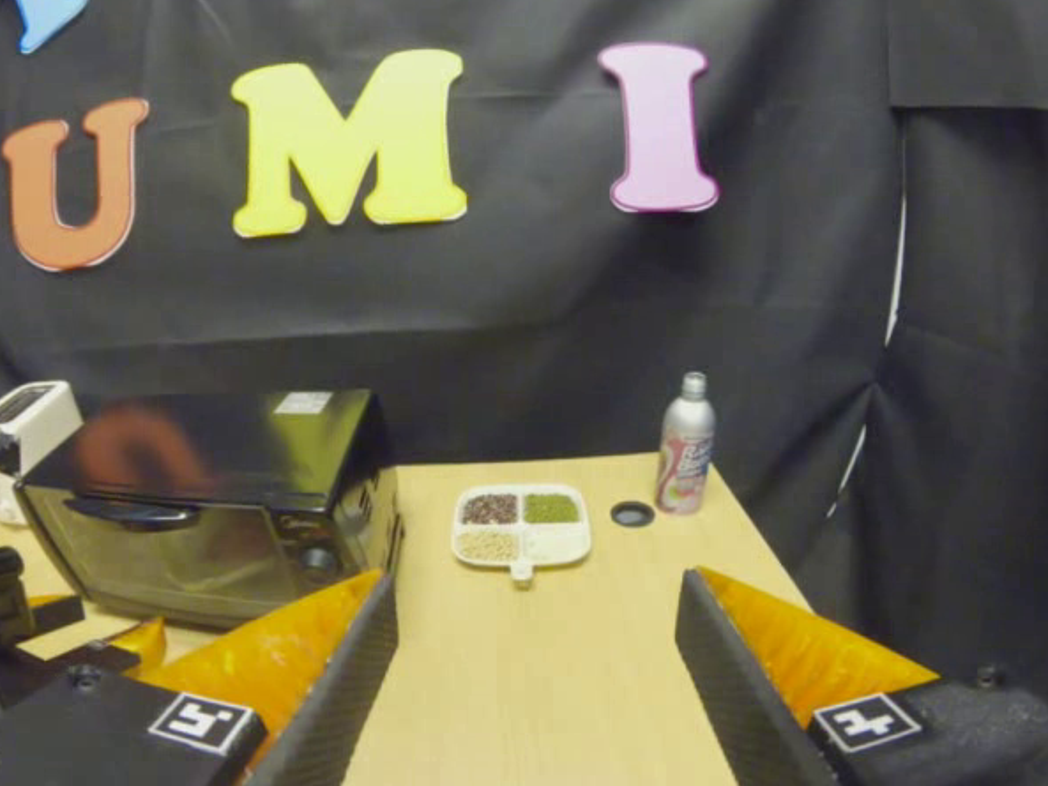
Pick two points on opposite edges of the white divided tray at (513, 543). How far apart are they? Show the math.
True size: about 15.7 cm
Edges: (453, 534), (589, 534)
Apparent size = 589 - 453 = 136 px
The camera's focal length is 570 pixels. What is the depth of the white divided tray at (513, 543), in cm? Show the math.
Depth = focal length * true size / apparent size = 570 * 15.7 / 136 = 65.8 cm
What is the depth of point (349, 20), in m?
0.62
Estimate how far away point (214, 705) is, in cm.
6.5
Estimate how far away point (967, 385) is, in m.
0.66
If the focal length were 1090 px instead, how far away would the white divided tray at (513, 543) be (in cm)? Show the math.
Depth = focal length * true size / apparent size = 1090 * 15.7 / 136 = 125.8 cm
